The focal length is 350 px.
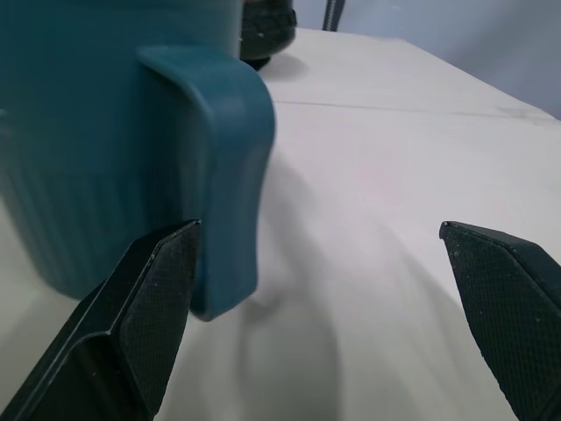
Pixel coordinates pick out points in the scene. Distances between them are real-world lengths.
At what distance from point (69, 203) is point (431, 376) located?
124 millimetres

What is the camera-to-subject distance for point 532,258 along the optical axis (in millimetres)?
70

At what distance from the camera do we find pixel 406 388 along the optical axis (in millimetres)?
111

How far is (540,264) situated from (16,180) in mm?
127

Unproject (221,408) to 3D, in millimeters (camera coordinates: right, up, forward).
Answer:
(-16, -58, 100)

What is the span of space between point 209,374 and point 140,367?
0.050m

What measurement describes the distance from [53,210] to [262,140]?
6.3cm

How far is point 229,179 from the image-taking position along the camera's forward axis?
0.082 meters

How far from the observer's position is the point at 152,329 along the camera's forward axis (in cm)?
6.7

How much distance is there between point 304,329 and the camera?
0.411 ft

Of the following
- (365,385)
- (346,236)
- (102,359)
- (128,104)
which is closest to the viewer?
(102,359)

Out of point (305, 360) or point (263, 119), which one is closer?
point (263, 119)

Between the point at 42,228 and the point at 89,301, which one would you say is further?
the point at 42,228

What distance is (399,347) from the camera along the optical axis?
0.123 meters

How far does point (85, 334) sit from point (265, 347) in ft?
0.240

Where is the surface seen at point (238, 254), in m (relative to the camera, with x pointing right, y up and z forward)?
(-0.011, -0.013, 0.104)

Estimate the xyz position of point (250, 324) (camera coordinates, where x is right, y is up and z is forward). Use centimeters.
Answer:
(-0.9, -4.1, 12.4)

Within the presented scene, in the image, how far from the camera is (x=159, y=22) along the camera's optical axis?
0.243 ft

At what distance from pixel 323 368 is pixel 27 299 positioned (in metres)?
0.104

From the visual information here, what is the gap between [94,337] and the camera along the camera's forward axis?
55mm

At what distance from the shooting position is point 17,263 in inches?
5.10

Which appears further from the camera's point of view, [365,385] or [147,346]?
[365,385]

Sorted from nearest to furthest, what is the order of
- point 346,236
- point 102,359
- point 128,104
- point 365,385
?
point 102,359 → point 128,104 → point 365,385 → point 346,236
